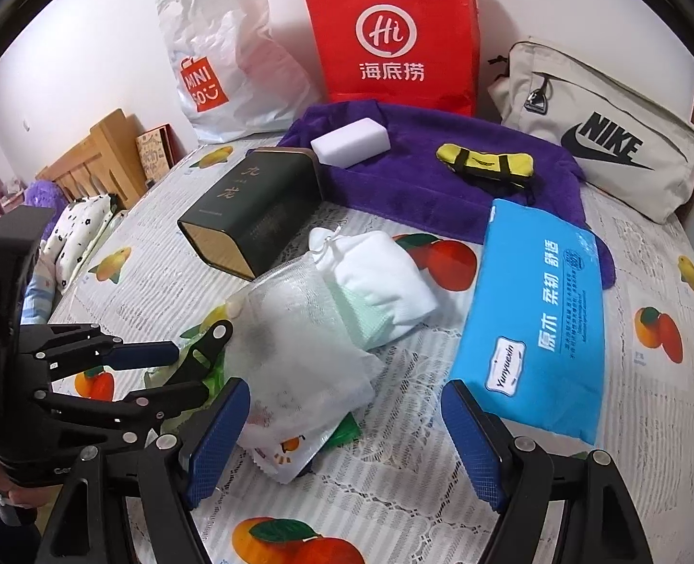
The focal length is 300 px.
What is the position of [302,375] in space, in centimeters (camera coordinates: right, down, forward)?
(-2.5, 5.3, 16.3)

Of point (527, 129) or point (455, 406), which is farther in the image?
point (527, 129)

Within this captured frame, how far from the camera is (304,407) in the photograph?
155 mm

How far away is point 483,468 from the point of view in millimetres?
67

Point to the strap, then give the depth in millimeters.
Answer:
(205, 348), 178 millimeters

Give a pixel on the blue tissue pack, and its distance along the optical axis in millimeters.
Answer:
[541,314], 128 millimeters

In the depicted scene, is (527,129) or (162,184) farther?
(162,184)

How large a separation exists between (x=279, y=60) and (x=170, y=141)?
0.550 m

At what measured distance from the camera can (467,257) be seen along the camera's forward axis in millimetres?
233

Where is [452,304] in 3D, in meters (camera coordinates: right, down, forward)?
(0.078, 0.016, 0.209)

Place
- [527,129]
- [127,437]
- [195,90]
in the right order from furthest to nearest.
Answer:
[195,90] → [527,129] → [127,437]

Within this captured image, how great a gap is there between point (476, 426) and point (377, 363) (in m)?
0.093

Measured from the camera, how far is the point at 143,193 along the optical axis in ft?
2.588

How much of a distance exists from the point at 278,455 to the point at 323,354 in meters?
0.067

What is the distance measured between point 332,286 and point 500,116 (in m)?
0.425

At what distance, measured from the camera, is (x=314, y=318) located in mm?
179

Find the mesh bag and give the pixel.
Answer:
(292, 352)

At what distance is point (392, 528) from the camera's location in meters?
0.121

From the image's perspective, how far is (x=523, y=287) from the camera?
0.141 metres

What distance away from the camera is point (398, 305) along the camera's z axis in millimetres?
182
